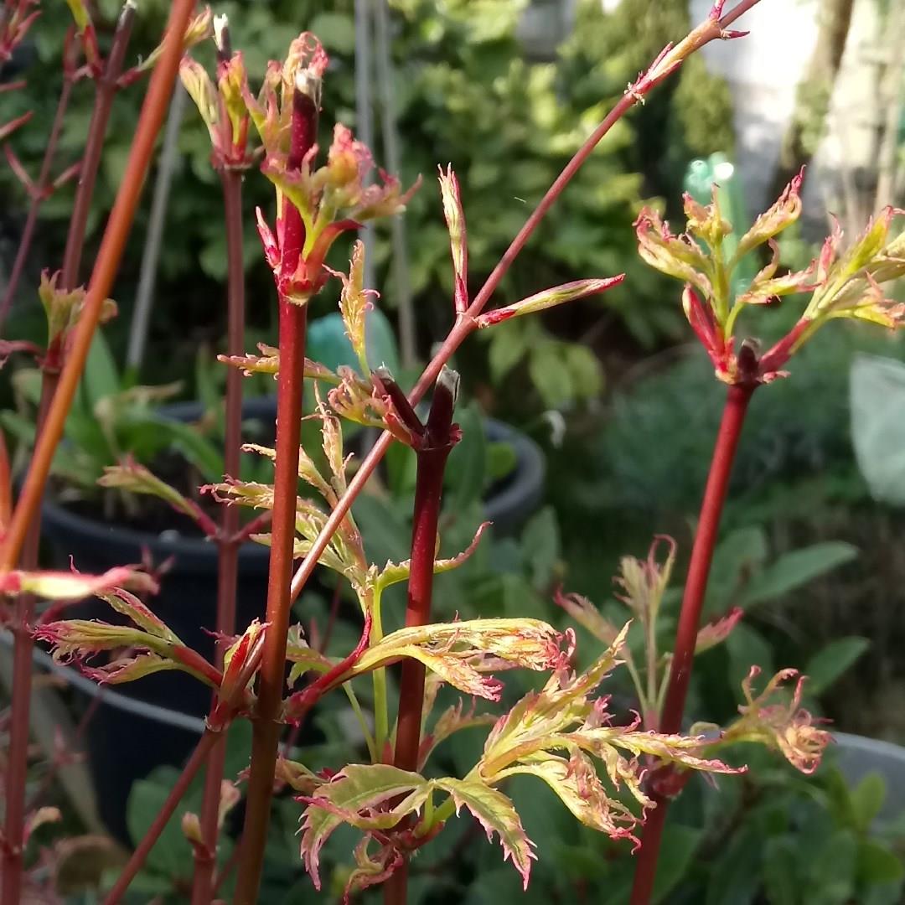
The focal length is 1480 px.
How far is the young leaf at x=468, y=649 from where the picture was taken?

approximately 28.7cm

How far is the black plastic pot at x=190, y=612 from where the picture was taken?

approximately 75.5cm

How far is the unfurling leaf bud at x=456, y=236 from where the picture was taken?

approximately 27.3cm

